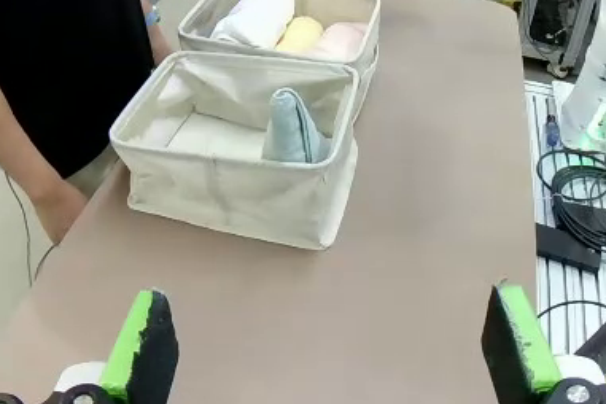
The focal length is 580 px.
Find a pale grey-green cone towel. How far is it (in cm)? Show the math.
Location: (291, 124)
Opposite edges: (295, 161), (300, 96)
Size in the image = √((300 − 295)² + (161 − 96)²) = 65 px
Physical size ≈ 7.4 cm
Depth = focal length × physical size / size in the image = 580 × 7.4 / 65 = 66.0 cm
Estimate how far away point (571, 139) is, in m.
1.106
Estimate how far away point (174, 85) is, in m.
0.819
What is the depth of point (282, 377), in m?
0.569
